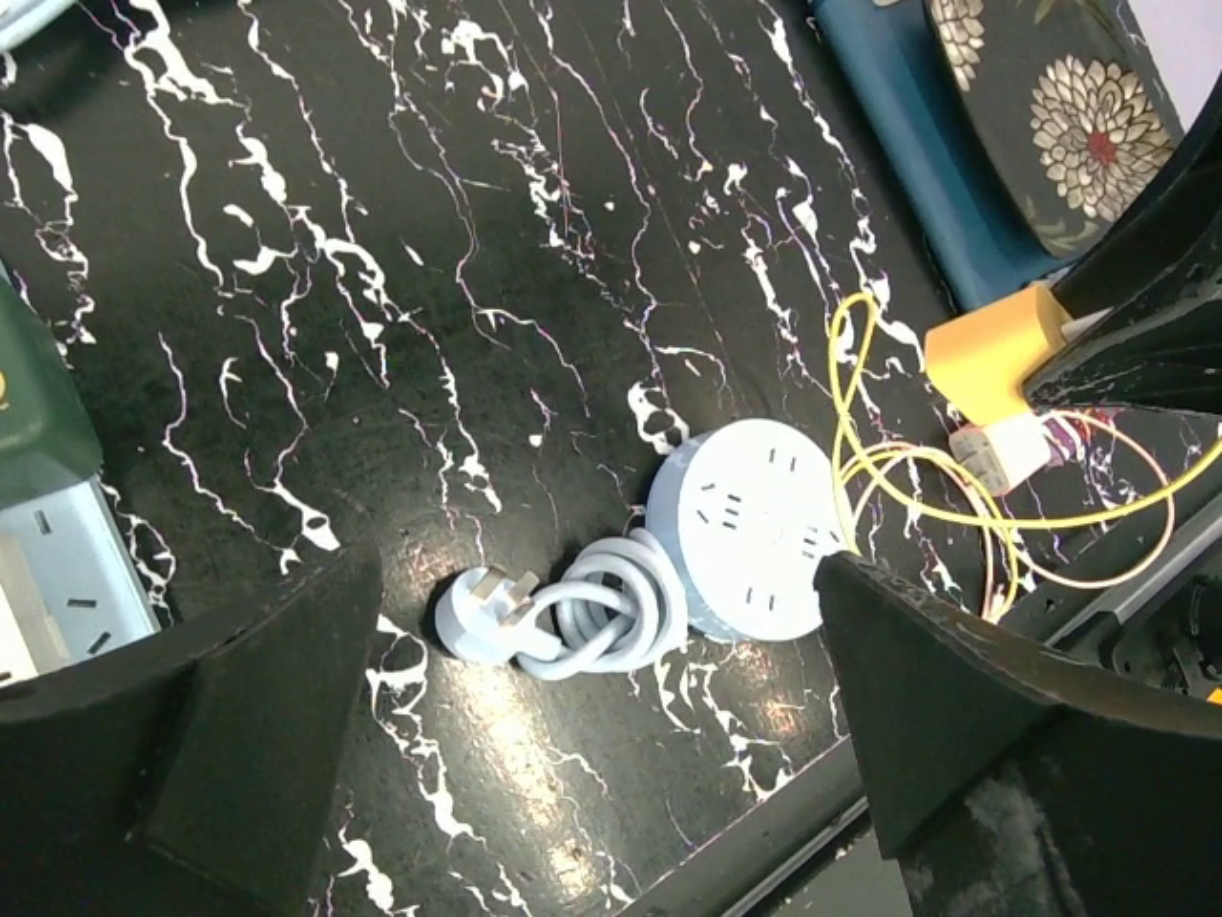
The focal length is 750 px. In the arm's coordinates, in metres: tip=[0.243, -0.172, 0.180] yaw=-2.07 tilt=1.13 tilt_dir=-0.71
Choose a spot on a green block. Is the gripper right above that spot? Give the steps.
Green block: pixel (48, 440)
Where the gripper would land: (451, 592)
Offset right in the image: about -0.119 m
Offset up in the image: about 0.032 m
Image right, in the arm's axes = (cos(yaw), sin(yaw)) = (cos(-2.07), sin(-2.07)) = (-0.479, -0.878)
Image up, in the arm's axes = (-sin(yaw), cos(yaw)) = (0.878, -0.479)
Move = offset right * image right + offset up * image up = -0.119 * (-0.479, -0.878) + 0.032 * (0.878, -0.479) = (0.085, 0.089) m
Target = tip + move = (0.243, -0.172) + (0.085, 0.089) = (0.328, -0.083) m
Length of the move = sqrt(0.085^2 + 0.089^2) = 0.123 m
Lined up (within 0.02 m)? 0.123 >= 0.02, so no
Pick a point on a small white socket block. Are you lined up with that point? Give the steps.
Small white socket block: pixel (739, 511)
Where the gripper would land: (451, 592)
Offset right in the image: about 0.123 m
Offset up in the image: about 0.039 m
Image right, in the arm's axes = (cos(yaw), sin(yaw)) = (cos(-2.07), sin(-2.07)) = (-0.479, -0.878)
Image up, in the arm's axes = (-sin(yaw), cos(yaw)) = (0.878, -0.479)
Move = offset right * image right + offset up * image up = 0.123 * (-0.479, -0.878) + 0.039 * (0.878, -0.479) = (-0.025, -0.127) m
Target = tip + move = (0.243, -0.172) + (-0.025, -0.127) = (0.218, -0.299) m
Length of the move = sqrt((-0.025)^2 + (-0.127)^2) = 0.129 m
Lined up (within 0.02 m)? 0.129 >= 0.02, so no
